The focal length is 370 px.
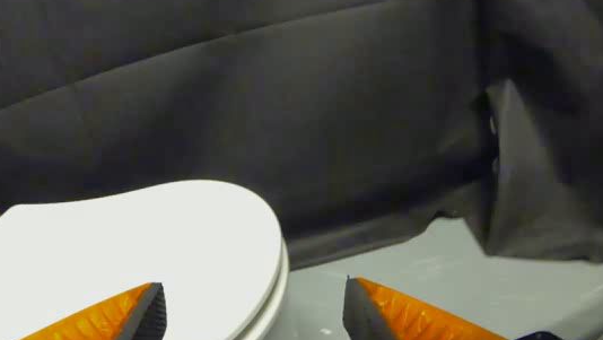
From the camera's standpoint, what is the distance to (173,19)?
1.978ft

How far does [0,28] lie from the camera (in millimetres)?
515

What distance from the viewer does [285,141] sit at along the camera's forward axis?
0.765 meters

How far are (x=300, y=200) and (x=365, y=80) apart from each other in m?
0.336

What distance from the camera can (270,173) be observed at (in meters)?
0.792

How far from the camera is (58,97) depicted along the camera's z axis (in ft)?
2.009

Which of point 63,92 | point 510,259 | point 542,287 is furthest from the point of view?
point 510,259

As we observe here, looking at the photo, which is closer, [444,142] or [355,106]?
[355,106]

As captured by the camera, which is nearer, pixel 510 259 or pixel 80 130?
pixel 80 130

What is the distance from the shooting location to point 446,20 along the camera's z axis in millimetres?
713

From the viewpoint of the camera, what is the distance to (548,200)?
74.1 centimetres

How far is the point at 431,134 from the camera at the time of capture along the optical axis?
2.773ft

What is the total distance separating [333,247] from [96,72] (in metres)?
0.718

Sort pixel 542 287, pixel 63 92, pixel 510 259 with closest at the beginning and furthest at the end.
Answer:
pixel 63 92, pixel 542 287, pixel 510 259

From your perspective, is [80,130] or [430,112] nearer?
[80,130]

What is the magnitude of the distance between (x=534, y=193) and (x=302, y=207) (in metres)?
0.572

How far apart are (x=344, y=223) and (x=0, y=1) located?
3.245ft

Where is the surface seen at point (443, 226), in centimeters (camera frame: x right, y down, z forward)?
(39.5, 18.5, 97.0)

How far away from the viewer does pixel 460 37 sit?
73.9 cm

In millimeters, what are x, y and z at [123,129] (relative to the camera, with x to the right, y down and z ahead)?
(-353, -88, 674)

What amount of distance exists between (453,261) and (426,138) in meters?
0.357

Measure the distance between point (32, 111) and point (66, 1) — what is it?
27.0 cm

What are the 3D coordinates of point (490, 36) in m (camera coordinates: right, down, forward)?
(0.438, -0.326, 0.708)
